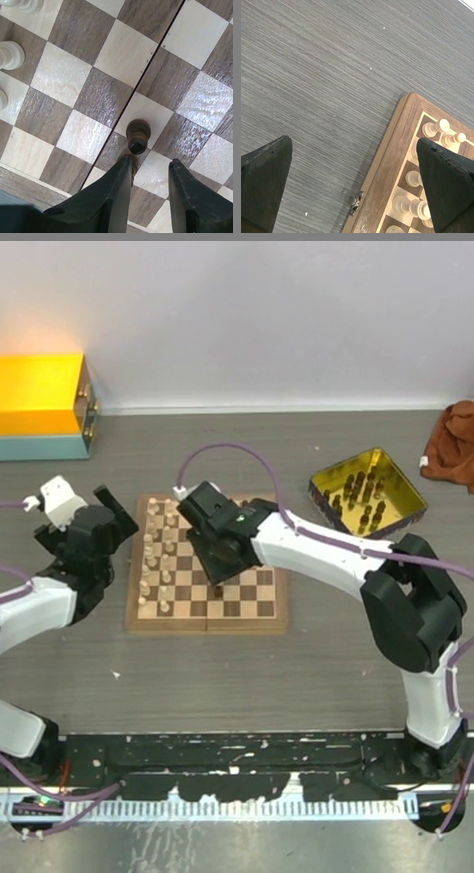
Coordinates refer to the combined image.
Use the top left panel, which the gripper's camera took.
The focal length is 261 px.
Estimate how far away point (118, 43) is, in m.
0.152
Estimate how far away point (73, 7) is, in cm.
14.5
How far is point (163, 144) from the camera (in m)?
0.176
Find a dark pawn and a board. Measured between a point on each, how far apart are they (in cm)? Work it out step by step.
Dark pawn: at (138, 135), depth ≈ 15.6 cm
Board: at (215, 99), depth ≈ 16.5 cm
Offset in the image plane ≈ 5.3 cm
Depth offset = 16.5 - 15.6 = 0.9 cm
Straight-line distance = √(offset in the image plane² + depth offset²) = √(5.3² + 0.9²) = 5.4 cm
